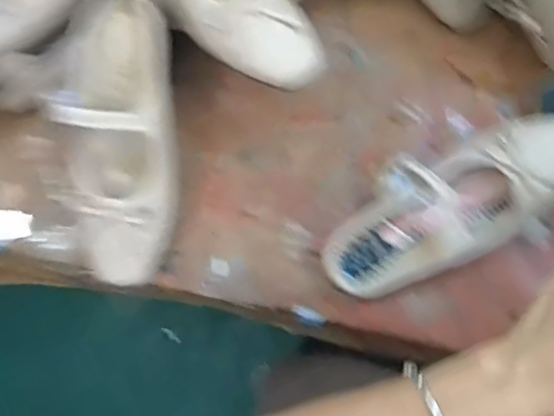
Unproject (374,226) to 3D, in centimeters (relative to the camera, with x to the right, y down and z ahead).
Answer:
(8.8, 1.6, 49.1)

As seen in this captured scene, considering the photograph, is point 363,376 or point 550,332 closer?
point 550,332

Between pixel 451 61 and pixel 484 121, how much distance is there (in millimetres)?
67

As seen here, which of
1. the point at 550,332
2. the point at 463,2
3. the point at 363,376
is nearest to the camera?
the point at 550,332

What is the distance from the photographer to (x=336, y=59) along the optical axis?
1.700ft

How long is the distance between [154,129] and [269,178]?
0.360ft

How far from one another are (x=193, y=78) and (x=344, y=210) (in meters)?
0.19

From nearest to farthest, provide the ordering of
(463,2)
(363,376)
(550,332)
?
1. (550,332)
2. (463,2)
3. (363,376)

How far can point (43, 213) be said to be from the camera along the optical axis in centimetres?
54.9

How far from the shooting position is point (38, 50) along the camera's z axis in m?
0.49

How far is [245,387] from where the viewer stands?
1.19m

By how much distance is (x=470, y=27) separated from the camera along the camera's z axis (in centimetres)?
49.7

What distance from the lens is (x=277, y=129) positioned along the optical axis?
524mm

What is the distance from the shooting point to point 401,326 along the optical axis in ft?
1.58

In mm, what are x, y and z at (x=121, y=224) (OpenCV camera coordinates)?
(-124, 12, 481)

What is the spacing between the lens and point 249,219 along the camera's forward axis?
51.3 centimetres

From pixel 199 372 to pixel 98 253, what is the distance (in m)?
0.77

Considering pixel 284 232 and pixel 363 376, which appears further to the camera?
pixel 363 376

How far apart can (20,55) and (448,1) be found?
372 mm

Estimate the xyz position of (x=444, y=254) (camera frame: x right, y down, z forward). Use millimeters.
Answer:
(139, 37, 447)

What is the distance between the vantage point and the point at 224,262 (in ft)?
1.67

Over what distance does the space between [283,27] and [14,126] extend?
0.939 feet
